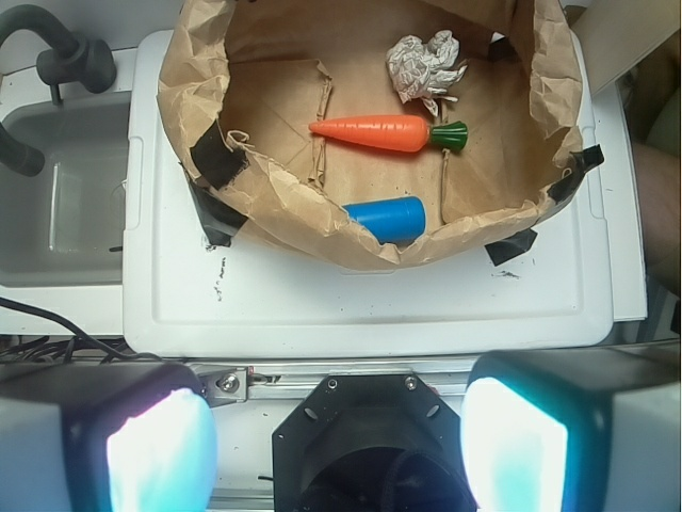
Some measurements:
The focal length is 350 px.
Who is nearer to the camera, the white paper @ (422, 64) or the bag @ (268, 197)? the bag
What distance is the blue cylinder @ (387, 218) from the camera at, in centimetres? 26.9 centimetres
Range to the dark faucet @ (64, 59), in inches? 11.9 inches
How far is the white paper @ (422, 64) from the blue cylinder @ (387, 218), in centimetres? 11.8 centimetres
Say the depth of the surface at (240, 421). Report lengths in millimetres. 289 millimetres
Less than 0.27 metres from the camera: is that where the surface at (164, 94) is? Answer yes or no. yes
